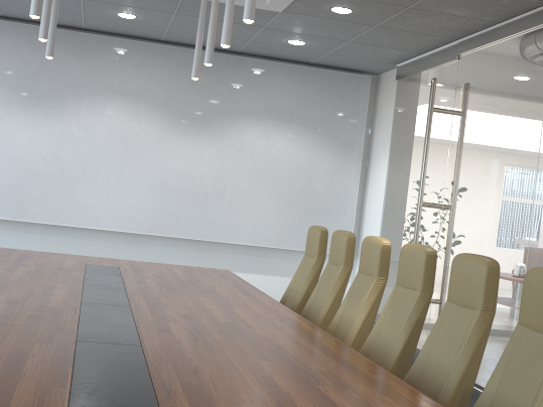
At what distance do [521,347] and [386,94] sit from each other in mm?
8467

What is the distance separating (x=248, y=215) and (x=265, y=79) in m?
1.82

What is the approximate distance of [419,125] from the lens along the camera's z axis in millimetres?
10411

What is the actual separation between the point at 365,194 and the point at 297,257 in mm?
1271

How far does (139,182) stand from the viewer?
1160 centimetres

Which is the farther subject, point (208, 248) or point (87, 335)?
point (208, 248)

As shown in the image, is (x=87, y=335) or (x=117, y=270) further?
(x=117, y=270)

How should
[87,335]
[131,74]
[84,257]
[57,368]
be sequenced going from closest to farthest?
[57,368]
[87,335]
[84,257]
[131,74]

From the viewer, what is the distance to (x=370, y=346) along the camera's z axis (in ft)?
17.5

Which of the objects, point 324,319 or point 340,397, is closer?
point 340,397

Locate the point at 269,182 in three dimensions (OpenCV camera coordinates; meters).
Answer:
(-0.03, -0.28, 11.93)

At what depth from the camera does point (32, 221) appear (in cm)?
1135

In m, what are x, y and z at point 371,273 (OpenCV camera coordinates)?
(0.65, 0.46, 5.84)

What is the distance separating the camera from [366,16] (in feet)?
29.0

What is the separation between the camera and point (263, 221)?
11.9 meters

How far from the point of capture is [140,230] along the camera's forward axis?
11.6 meters

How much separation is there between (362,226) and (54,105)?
438 cm

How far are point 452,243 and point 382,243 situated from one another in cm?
347

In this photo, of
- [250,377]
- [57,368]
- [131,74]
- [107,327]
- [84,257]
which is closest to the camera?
[57,368]

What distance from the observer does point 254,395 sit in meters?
2.97

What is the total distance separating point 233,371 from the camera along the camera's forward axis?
3353mm

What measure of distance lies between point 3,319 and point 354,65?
8.55m

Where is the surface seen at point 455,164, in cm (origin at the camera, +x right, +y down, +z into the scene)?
(191, -40, 921)
